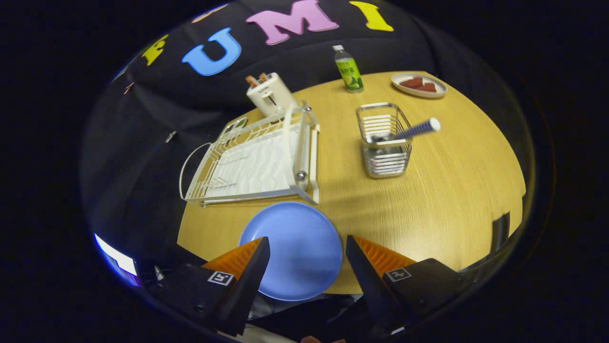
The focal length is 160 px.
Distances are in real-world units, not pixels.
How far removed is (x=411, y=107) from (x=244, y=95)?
2.465 ft

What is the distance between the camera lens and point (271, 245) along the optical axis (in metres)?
0.251

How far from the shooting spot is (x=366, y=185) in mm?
249

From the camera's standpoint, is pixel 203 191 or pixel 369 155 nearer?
pixel 369 155

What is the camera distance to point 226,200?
0.364 m

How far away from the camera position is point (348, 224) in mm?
225

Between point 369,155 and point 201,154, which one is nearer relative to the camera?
point 369,155

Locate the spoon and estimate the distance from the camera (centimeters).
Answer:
(418, 128), 12.6 centimeters

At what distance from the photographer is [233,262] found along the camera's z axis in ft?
0.286

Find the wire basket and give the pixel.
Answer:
(384, 143)

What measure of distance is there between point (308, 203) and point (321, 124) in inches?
9.87

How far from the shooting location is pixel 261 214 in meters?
0.281

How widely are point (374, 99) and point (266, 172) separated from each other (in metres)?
0.385

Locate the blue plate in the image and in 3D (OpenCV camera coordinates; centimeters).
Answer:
(291,249), at (-2.9, 13.8, 23.4)

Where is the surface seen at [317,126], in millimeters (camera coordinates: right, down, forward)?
(22, -155, 387)

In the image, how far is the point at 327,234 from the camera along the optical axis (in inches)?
8.68

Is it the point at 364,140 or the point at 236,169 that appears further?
the point at 236,169

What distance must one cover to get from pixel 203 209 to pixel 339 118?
1.667 feet

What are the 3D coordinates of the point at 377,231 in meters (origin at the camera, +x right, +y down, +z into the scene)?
(0.099, 0.089, 0.198)

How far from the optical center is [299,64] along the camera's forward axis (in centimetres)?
52.1
